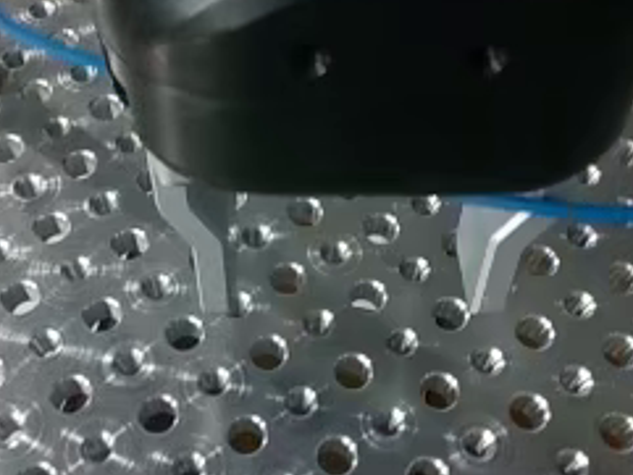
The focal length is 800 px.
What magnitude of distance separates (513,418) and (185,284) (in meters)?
0.083

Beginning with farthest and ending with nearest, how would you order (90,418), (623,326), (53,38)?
(53,38) > (623,326) > (90,418)

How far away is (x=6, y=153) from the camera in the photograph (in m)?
0.211

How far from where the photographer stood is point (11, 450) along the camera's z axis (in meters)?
0.169

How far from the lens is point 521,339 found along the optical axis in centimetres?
19.7

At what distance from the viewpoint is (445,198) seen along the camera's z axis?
0.206m

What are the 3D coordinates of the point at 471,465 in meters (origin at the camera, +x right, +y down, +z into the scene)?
(0.034, 0.050, 0.173)

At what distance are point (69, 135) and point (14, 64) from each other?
34mm

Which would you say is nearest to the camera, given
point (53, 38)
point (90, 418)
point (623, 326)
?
point (90, 418)

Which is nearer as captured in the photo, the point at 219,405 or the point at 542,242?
the point at 219,405

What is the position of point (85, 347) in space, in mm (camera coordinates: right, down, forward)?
(-53, 25, 182)

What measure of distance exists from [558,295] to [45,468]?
0.410 ft

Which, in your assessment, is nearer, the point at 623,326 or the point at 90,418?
the point at 90,418

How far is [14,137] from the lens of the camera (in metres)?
0.211

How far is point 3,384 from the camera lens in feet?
0.577

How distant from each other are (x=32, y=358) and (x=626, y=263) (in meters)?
0.145

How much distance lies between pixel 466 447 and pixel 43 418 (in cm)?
9.4

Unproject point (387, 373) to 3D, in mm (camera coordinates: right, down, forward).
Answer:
(16, 31, 183)

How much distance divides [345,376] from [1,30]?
140mm

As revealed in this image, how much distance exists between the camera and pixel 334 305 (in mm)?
191

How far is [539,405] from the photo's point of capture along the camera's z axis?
0.599ft

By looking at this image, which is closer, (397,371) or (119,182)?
(397,371)

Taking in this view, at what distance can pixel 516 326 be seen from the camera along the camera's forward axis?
7.54 inches
